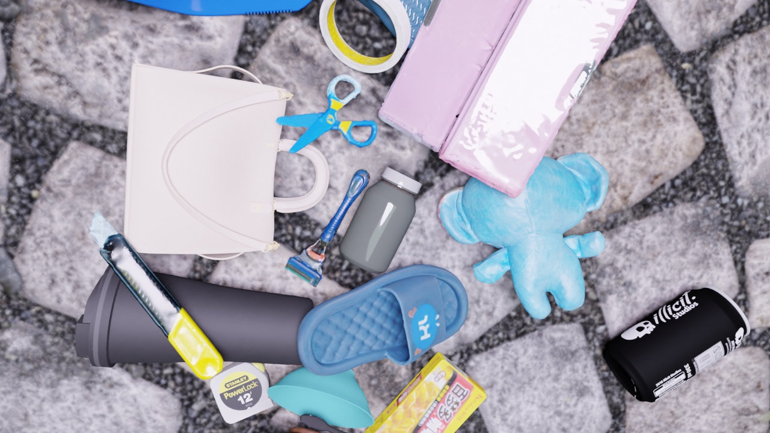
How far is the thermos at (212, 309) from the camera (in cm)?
57.9
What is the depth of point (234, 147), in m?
0.515
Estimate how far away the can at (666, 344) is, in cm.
65.3
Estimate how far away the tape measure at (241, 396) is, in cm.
63.3
